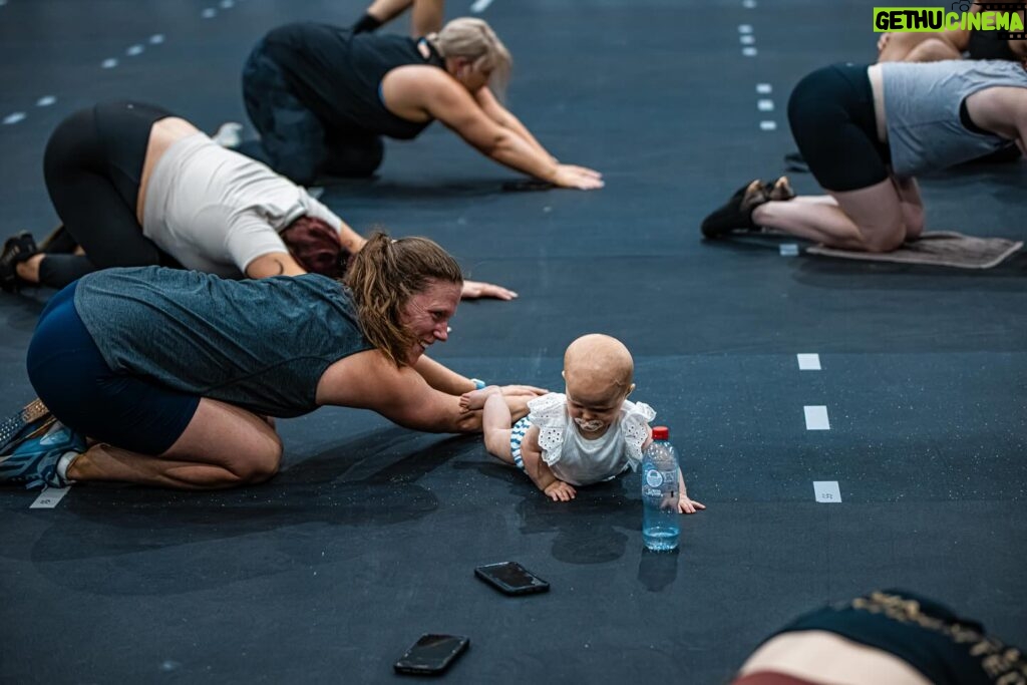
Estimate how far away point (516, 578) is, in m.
3.158
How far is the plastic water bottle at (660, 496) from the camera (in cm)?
337.7
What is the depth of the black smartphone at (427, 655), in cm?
286.3
